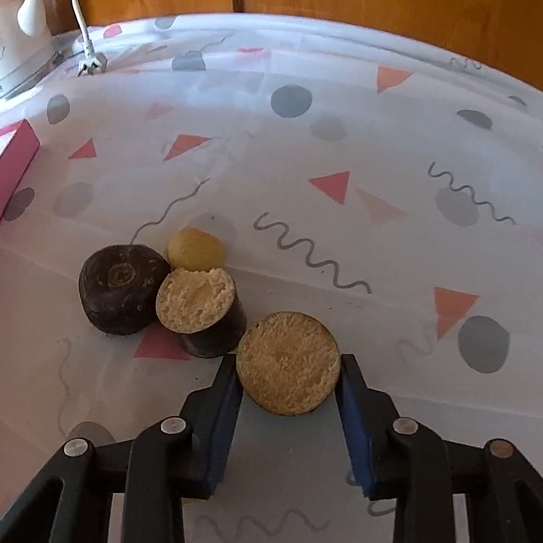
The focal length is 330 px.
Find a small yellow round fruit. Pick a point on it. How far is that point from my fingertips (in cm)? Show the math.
Where the fingertips would meet: at (290, 366), depth ≈ 12.9 cm
Small yellow round fruit: at (195, 250), depth ≈ 13.8 cm
Forward = object depth − fingertip depth = 13.8 − 12.9 = 0.9 cm
Right of the fingertips ≈ -4.1 cm
Down from the fingertips ≈ -4.7 cm
Straight-line distance = √(forward² + right² + down²) = √(0.9² + (-4.1)² + (-4.7)²) = 6.3 cm
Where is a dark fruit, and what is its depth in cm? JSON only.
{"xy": [120, 279], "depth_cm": 12.8}
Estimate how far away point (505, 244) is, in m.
0.166
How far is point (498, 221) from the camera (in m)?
0.175
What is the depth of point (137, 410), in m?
0.120
